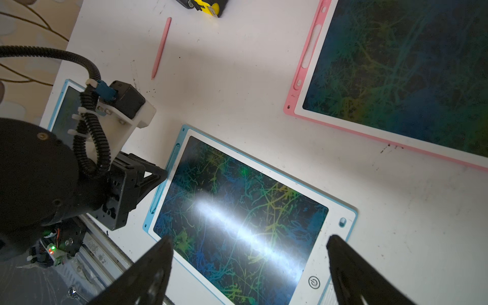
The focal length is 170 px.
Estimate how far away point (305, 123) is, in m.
0.23
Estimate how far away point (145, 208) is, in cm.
30.3
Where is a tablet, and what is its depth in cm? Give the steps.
Location: (249, 226)
Endpoints: (211, 292), (273, 169)
Size in pixels = √((273 - 211)² + (292 - 169)²) = 138 px
Actual size ≈ 18.8 cm
Depth = focal length × actual size / size in pixels = 170 × 18.8 / 138 = 23.2 cm
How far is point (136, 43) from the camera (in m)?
0.36
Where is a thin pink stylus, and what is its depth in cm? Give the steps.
Location: (168, 21)
Endpoints: (152, 79), (169, 17)
Size in pixels = √((169 - 152)² + (79 - 17)²) = 64 px
Actual size ≈ 11.9 cm
Depth = focal length × actual size / size in pixels = 170 × 11.9 / 64 = 31.6 cm
